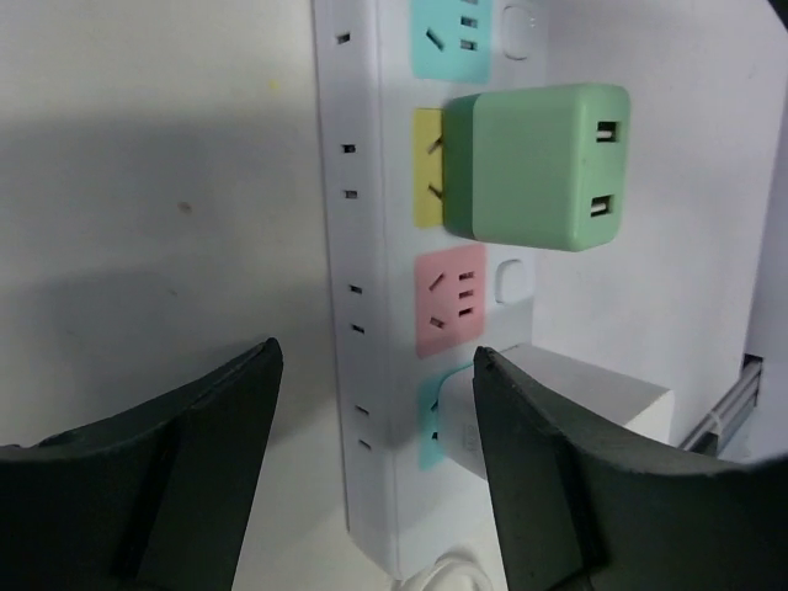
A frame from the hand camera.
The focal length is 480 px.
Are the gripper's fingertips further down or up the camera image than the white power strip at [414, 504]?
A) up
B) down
A

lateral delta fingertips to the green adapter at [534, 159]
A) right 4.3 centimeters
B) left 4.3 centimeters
A

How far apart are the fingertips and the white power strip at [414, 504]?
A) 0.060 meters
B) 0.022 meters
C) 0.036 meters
A

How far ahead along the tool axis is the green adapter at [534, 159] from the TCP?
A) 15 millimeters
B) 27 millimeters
B

